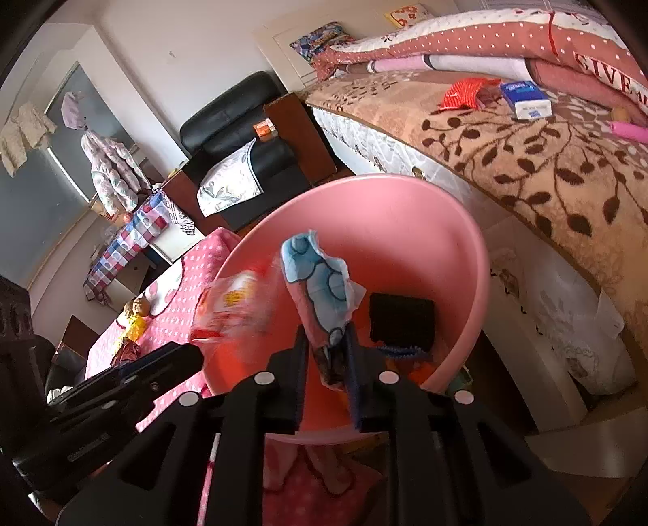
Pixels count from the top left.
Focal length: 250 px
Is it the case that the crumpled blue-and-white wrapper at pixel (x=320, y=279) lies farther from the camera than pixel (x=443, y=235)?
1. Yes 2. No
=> 2
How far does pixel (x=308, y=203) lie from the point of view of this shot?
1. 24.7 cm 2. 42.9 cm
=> 1
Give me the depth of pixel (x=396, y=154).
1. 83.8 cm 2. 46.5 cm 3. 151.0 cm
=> 2
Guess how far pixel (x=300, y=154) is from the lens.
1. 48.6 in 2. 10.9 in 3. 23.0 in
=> 1
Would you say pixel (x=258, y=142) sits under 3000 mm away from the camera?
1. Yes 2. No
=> 1
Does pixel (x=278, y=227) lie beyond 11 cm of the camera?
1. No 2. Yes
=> 2
